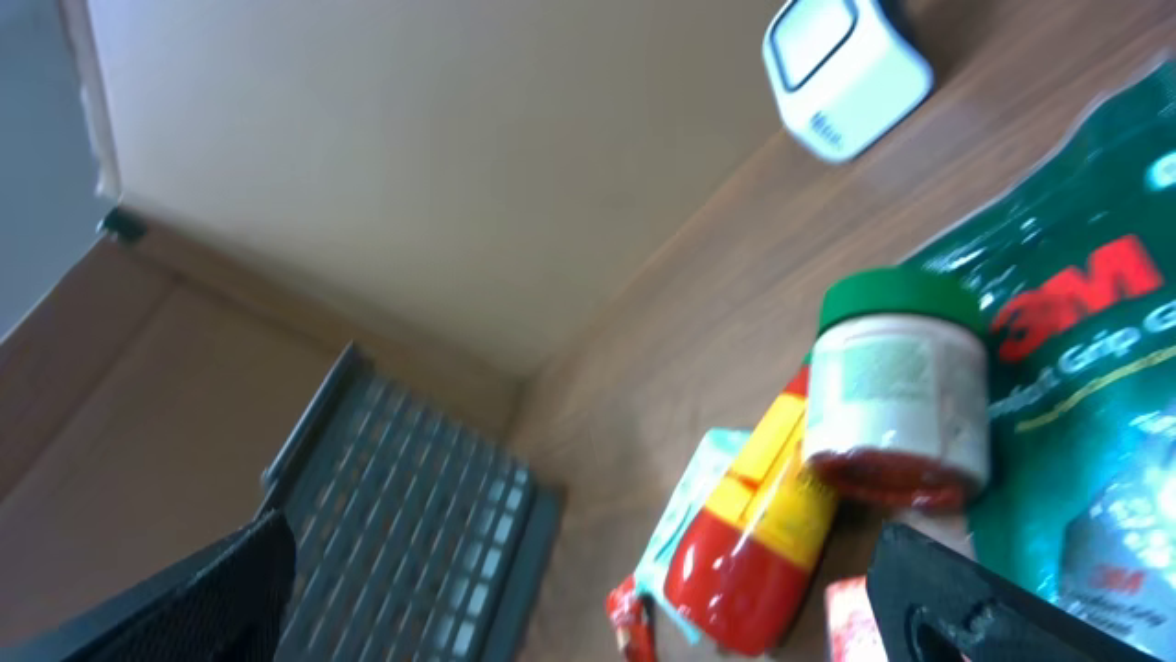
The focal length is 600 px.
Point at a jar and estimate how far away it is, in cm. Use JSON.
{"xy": [895, 429], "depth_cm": 21.6}
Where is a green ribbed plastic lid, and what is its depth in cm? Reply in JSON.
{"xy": [884, 291], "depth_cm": 24.3}
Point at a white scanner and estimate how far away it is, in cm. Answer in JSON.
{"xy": [851, 76], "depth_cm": 40.4}
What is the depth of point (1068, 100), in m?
0.293
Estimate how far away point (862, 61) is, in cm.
39.6
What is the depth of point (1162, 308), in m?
0.194
